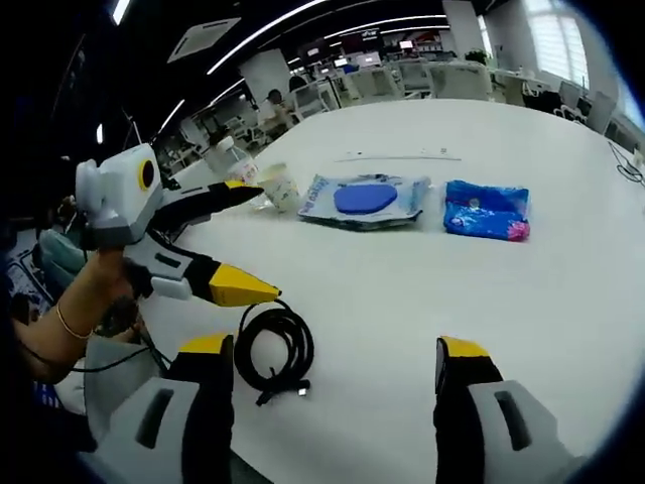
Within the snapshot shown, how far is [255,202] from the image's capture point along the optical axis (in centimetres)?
44.3

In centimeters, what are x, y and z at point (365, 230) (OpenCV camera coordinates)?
(4.9, -2.3, 30.4)

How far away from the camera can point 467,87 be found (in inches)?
42.54

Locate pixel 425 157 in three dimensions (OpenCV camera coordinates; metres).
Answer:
(0.195, -0.183, 0.382)

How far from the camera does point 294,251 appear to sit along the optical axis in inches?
12.75

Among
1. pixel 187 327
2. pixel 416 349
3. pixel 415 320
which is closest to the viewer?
pixel 416 349

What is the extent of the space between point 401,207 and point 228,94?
20.529 feet

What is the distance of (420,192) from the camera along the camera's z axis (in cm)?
28.0

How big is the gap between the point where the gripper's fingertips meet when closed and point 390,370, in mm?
88

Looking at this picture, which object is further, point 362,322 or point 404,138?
point 404,138

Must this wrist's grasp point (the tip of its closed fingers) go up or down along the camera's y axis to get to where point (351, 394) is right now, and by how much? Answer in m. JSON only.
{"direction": "down", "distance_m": 0.087}

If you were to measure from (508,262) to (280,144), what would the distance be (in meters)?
0.848

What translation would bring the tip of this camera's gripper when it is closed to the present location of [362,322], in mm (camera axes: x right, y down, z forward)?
(22, 26, 88)

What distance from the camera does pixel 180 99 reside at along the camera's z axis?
3.482m

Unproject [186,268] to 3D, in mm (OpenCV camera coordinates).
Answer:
(-93, 14, 113)

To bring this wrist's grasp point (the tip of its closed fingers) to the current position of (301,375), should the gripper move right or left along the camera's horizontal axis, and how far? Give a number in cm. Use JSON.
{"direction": "left", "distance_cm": 4.2}

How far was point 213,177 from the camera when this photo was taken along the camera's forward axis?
1.832 m

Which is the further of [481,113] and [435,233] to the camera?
[481,113]

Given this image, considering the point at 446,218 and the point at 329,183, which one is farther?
the point at 329,183

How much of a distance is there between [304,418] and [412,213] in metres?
0.275

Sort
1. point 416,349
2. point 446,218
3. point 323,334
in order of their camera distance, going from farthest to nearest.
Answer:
point 446,218 > point 323,334 > point 416,349

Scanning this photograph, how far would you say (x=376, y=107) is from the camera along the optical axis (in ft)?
2.513

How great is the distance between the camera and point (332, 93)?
115.96 inches

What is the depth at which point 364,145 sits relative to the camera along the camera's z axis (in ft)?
1.657

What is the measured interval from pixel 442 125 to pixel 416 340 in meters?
0.569

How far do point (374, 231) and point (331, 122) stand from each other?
2.267 ft

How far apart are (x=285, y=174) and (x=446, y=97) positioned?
1748 millimetres
